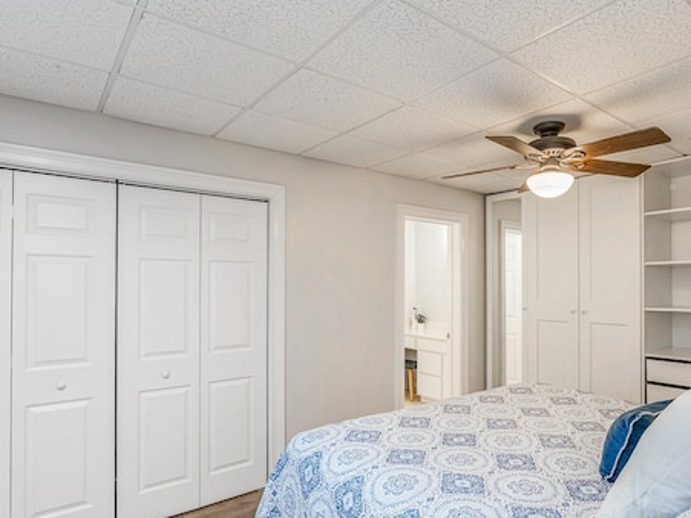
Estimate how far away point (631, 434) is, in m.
1.59
